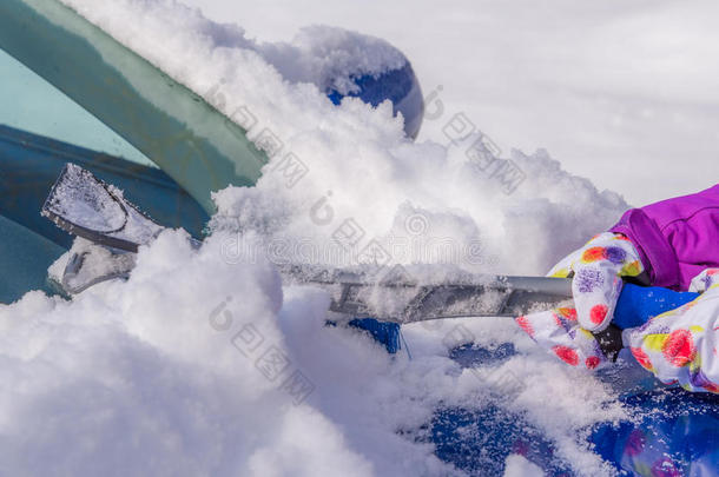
Q: gripper aperture needed for the snow brush handle? In mm, please.
A: around 32 millimetres
Q: The blue rounded object is how far from the camera? In mm, please.
A: around 1599 millimetres
Q: How far does the colorful spotted glove at 587,300 lie from the point of view of this shot? In mm, please.
A: around 997 millimetres
Q: Distance, the colorful spotted glove at 587,300 to the blue rounded object at 394,92? In mm, please.
A: around 684 millimetres
